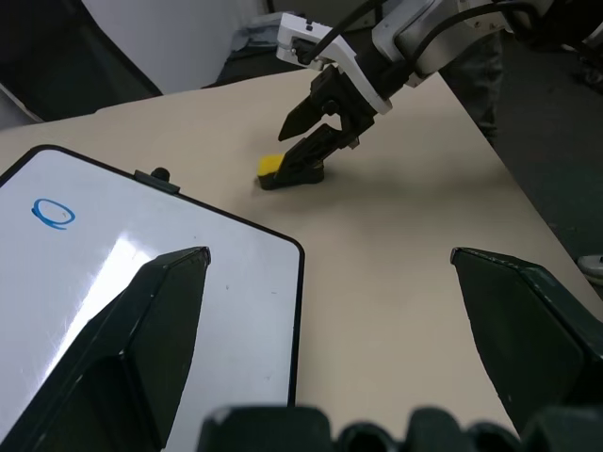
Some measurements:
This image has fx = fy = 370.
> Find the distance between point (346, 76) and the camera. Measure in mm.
318 mm or so.
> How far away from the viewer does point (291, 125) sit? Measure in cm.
That's 37.8 cm.
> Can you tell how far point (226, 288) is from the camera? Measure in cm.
Its depth is about 24.3 cm.
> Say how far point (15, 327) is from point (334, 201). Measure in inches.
About 10.8 in, straight-line.
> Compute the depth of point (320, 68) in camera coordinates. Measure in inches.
Close to 13.5 in.
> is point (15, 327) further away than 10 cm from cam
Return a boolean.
True
